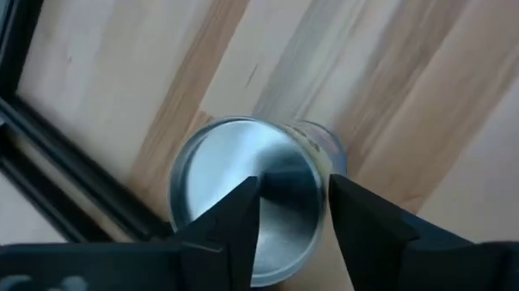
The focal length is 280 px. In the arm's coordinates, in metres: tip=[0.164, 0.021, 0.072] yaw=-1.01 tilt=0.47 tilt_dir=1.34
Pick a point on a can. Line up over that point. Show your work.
Can: pixel (290, 154)
Where the gripper would land: (293, 187)
Offset right in the picture ≈ 0.000 m
Offset up in the picture ≈ 0.014 m
Picture right, in the arm's axes = (cos(yaw), sin(yaw)) = (cos(-1.01), sin(-1.01)) = (0.532, -0.847)
Picture up, in the arm's axes = (-sin(yaw), cos(yaw)) = (0.847, 0.532)
Move = offset right × picture right + offset up × picture up = 0.000 × (0.532, -0.847) + 0.014 × (0.847, 0.532) = (0.012, 0.007) m
New position = tip + move = (0.164, 0.021) + (0.012, 0.007) = (0.176, 0.028) m
Distance to move = √(0.012² + 0.007²) = 0.014 m
Lined up before moving (within 0.02 m)? 0.014 < 0.02, so yes
